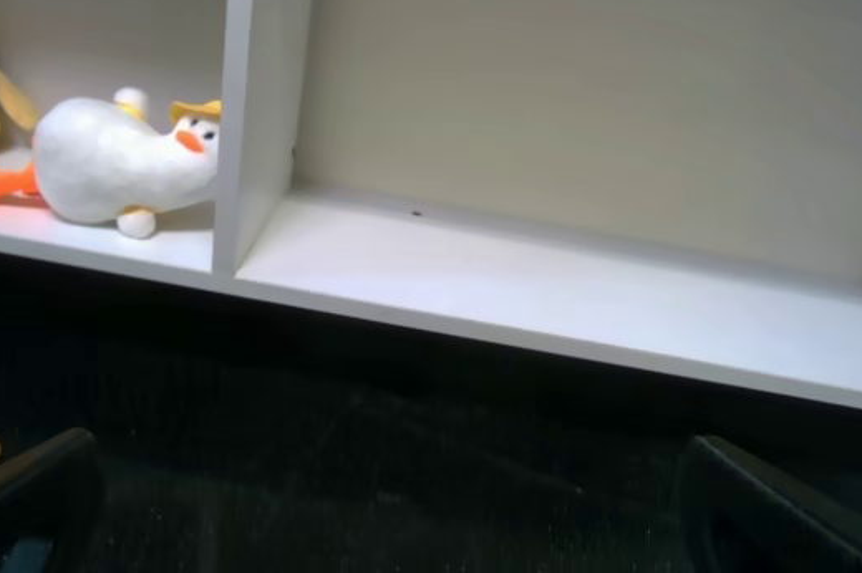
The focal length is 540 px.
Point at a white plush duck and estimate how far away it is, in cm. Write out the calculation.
Position in the image: (110, 173)
Endpoints: (73, 220), (91, 100)
Apparent size = √((91 - 73)² + (220 - 100)²) = 121 px
Physical size ≈ 7.3 cm
Depth = focal length · physical size / apparent size = 540 · 7.3 / 121 = 32.6 cm
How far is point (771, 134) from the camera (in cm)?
45.6
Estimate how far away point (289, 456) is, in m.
0.32
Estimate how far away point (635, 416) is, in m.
0.40
